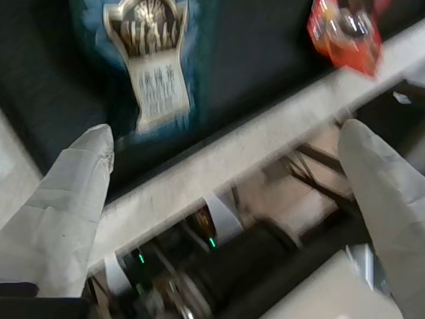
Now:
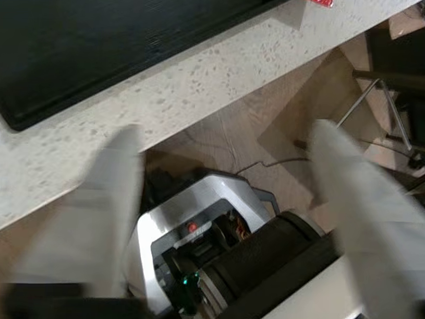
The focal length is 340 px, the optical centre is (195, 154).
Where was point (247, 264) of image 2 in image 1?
[228, 270]
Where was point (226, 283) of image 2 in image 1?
[209, 288]
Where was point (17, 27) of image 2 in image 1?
[73, 95]
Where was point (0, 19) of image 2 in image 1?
[57, 86]
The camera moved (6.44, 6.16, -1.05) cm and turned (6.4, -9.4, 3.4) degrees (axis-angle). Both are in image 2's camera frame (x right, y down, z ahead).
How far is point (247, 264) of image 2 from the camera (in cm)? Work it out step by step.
Match in image 1: (228, 270)
Lens distortion: small
With the camera's turn undone = (228, 270) rotated by (-6.4, 9.4, -3.4) degrees = (297, 315)
Shift in y = 315 - 264 = 51 px
Pixels from centre = 315 - 154 = 161 px
Depth = (focal length * move down - pixels from centre * move ahead) / shift = (340 * 6.16 - 161 * (-1.05)) / 51 = (2094.4 - (-169.05)) / 51 = 2263.45 / 51 = 44.4 cm
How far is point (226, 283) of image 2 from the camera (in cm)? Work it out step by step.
Match in image 1: (209, 288)
Lens distortion: small
With the camera's turn undone = (209, 288) rotated by (-6.4, 9.4, -3.4) degrees = (278, 335)
Shift in x = 278 - 226 = 52 px
Pixels from centre = 278 - 195 = 83 px
Depth = (focal length * move right - pixels from centre * move ahead) / shift = (340 * 6.44 - 83 * (-1.05)) / 52 = (2189.6 - (-87.15)) / 52 = 2276.75 / 52 = 43.8 cm
